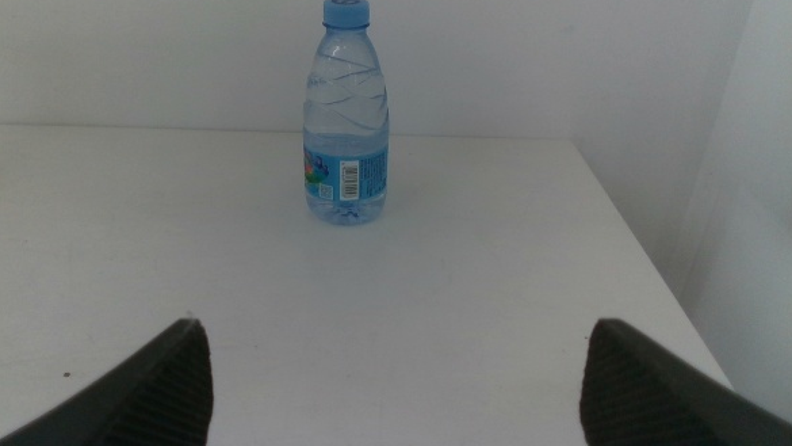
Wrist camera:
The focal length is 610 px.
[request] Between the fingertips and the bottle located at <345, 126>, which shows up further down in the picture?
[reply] In the picture, the fingertips appear further down.
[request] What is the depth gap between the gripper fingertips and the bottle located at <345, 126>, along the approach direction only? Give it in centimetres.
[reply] Looks like 33.4 centimetres.
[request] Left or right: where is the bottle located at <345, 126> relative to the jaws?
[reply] Left, that's it.
